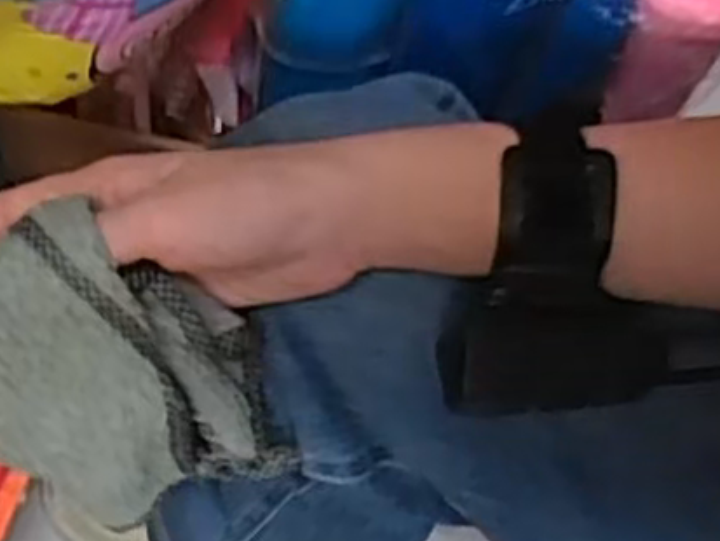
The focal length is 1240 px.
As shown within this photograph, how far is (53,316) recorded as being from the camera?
38.7cm

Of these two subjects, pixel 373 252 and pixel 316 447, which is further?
pixel 316 447

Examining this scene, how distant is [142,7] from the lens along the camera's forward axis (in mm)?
397

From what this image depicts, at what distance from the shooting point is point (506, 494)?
46.5cm

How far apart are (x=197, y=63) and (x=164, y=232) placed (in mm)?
218

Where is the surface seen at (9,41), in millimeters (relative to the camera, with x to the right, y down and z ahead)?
(-118, -77, 410)

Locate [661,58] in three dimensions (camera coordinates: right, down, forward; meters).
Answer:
(0.119, -0.084, 0.501)

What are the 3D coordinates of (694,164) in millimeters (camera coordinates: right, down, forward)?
(106, -33, 401)

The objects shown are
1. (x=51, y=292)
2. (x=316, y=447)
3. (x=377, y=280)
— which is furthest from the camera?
(x=316, y=447)

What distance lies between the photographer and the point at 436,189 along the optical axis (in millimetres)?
398

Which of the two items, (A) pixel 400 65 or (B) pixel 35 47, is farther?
(A) pixel 400 65

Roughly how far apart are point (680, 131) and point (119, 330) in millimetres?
191

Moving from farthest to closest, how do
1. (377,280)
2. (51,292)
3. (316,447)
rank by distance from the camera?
(316,447) > (377,280) > (51,292)

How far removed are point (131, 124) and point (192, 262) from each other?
0.825 ft

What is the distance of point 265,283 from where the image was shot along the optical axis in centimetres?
41.9

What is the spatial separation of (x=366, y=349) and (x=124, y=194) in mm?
109

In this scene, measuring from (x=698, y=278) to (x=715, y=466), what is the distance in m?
0.08

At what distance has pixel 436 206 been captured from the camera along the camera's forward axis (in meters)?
0.40

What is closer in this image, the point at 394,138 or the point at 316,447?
the point at 394,138

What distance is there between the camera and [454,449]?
1.509ft

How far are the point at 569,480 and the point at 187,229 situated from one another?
0.575 feet

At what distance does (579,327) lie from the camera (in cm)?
40.9

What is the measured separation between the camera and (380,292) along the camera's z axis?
431 mm
